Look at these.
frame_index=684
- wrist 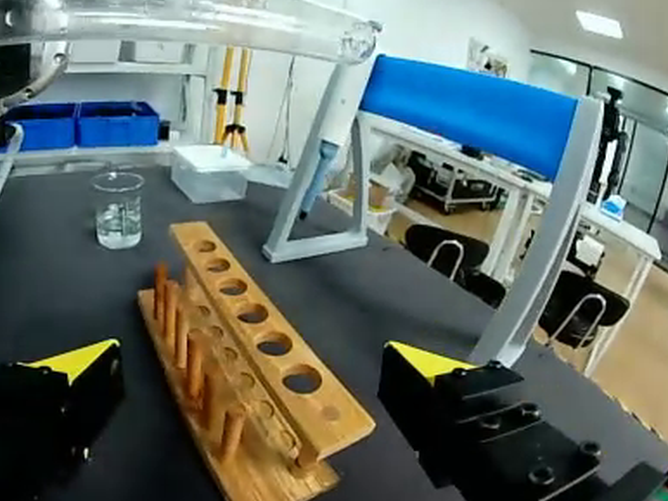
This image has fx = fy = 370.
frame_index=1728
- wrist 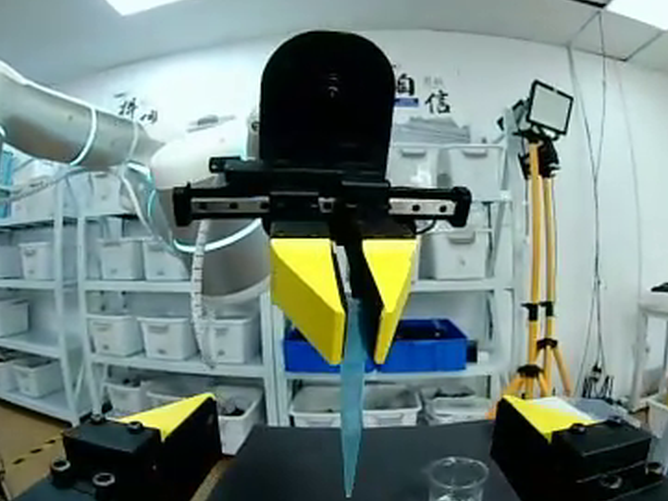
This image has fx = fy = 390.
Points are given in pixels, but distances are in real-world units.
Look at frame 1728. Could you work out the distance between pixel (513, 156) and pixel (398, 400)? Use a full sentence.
In the real scene, pixel (513, 156) and pixel (398, 400) are separated by 140.0 cm, point to point.
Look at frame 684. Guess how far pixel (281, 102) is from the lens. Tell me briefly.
Judging by eye, pixel (281, 102) is 256.5 cm from the camera.
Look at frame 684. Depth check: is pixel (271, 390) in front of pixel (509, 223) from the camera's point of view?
Yes.
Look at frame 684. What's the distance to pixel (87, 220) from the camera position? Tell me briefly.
The distance from the camera to pixel (87, 220) is 43.0 cm.
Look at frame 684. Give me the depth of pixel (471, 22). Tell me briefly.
The camera is separated from pixel (471, 22) by 356.0 cm.
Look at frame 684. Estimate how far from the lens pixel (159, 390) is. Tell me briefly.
The image puts pixel (159, 390) at a depth of 24.4 cm.
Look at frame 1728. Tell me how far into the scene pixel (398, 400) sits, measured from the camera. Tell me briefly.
The image puts pixel (398, 400) at a depth of 196.6 cm.
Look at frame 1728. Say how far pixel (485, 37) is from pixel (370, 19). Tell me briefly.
From pixel (485, 37) to pixel (370, 19) it is 82.7 cm.
